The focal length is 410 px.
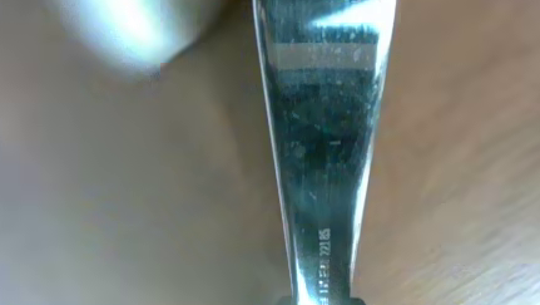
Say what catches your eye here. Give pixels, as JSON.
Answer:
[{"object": "spoon", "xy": [321, 129]}]

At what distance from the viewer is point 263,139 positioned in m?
0.108

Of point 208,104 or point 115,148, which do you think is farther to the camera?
point 115,148

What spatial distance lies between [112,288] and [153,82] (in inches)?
4.65

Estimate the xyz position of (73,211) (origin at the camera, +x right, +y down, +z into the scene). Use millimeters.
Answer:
(-76, 23, 167)

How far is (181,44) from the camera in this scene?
103mm

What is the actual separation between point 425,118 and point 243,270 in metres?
0.086

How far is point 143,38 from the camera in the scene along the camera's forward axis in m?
0.107

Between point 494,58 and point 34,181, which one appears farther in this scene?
point 34,181

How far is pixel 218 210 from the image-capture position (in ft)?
0.427

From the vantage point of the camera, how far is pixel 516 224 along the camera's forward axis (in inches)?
3.47

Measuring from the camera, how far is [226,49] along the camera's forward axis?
9.8 centimetres

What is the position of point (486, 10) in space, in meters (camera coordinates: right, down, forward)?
(0.039, -0.026, 0.070)

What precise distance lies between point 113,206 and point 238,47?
88 mm

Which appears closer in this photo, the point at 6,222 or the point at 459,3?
the point at 459,3

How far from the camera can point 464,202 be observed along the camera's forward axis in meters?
0.091

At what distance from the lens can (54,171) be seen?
0.158 metres

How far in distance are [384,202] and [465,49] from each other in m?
0.043
